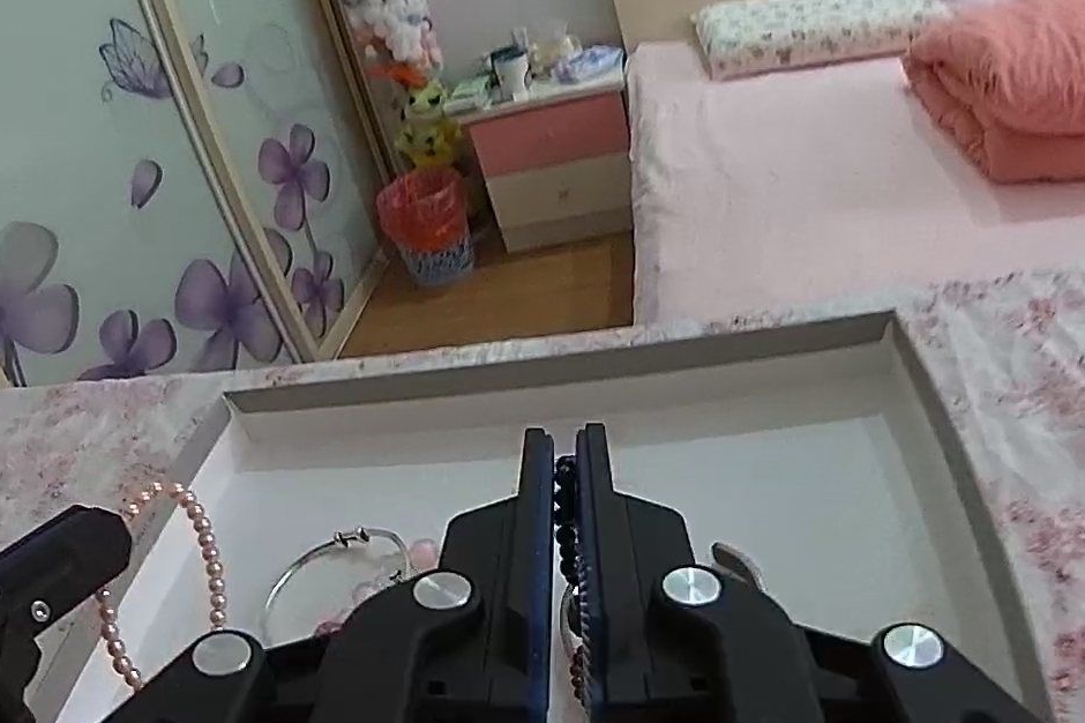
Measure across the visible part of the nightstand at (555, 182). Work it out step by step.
Physical span ≈ 46.7 cm
Endpoints: (537, 83), (567, 241)
Span in pixels = sqrt((567 - 537)^2 + (241 - 83)^2) = 161 px
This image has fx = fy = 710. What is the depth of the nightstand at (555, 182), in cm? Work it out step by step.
Depth = focal length * physical span / span in pixels = 710 * 46.7 / 161 = 205.9 cm
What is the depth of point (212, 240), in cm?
148.4
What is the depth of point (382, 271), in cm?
226.1
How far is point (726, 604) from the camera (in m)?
0.07
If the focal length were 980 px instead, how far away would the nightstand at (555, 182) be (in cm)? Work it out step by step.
Depth = focal length * physical span / span in pixels = 980 * 46.7 / 161 = 284.3 cm
